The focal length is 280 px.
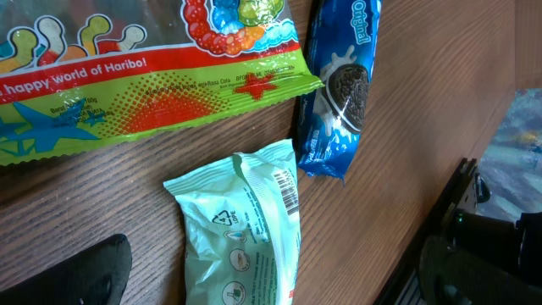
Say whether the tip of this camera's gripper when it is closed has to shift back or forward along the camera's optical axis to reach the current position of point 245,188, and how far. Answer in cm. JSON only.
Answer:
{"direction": "forward", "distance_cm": 4.0}

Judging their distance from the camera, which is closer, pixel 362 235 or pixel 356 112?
pixel 356 112

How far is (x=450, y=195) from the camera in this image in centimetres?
40.9

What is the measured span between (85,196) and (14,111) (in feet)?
0.15

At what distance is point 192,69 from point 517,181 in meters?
1.07

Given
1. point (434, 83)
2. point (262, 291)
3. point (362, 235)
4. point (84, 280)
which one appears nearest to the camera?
point (84, 280)

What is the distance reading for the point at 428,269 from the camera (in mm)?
83

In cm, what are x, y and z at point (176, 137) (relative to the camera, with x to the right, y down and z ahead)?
(-5.2, -0.8, 15.0)

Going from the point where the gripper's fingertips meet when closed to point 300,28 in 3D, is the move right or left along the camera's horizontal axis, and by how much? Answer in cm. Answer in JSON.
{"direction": "right", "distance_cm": 2.2}

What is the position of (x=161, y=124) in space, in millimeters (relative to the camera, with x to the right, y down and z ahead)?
(-46, -12, 114)

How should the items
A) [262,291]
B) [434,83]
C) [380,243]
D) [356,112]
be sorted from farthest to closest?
[434,83] > [380,243] > [356,112] > [262,291]

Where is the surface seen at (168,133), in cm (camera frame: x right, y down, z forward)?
(-5.5, -1.1, 14.7)

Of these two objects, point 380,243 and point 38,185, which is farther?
point 380,243

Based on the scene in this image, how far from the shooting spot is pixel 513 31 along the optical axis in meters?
0.63

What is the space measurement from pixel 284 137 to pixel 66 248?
0.14m

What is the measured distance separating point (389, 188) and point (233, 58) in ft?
0.85

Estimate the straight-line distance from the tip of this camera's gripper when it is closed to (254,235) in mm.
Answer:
41

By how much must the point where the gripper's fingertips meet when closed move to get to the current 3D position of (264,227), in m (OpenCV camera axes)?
(-0.003, 0.002, 0.038)

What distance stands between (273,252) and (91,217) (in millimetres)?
87

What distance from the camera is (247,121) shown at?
17.9cm

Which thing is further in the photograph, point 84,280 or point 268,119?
point 268,119

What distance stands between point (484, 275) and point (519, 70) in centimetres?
87.6

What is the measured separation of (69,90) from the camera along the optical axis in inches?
3.92

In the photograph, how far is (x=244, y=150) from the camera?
0.589 feet

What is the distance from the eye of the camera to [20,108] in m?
0.10

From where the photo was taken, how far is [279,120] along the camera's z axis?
197 mm

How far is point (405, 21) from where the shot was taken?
0.991 ft
